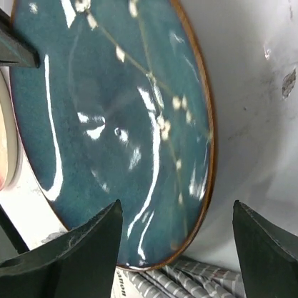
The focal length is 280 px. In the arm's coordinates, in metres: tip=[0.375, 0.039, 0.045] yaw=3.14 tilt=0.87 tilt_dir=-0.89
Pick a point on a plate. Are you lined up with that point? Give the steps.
Plate: at (97, 121)
Going straight down, the gripper lands at: (190, 204)
Error right in the picture ≈ -0.093 m
Error up in the picture ≈ 0.044 m
Picture right, in the arm's axes = (cos(yaw), sin(yaw)) = (cos(3.14), sin(3.14)) = (-1.000, 0.002)
Picture up, in the arm's axes = (-sin(yaw), cos(yaw)) = (-0.002, -1.000)
Move = error right · picture right + error up · picture up = -0.093 · (-1.000, 0.002) + 0.044 · (-0.002, -1.000) = (0.093, -0.044) m
Target = tip + move = (0.375, 0.039) + (0.093, -0.044) = (0.468, -0.005) m
Length of the move = √(0.093² + (-0.044)²) = 0.103 m
Lined up (within 0.02 m)? 0.103 ≥ 0.02, so no
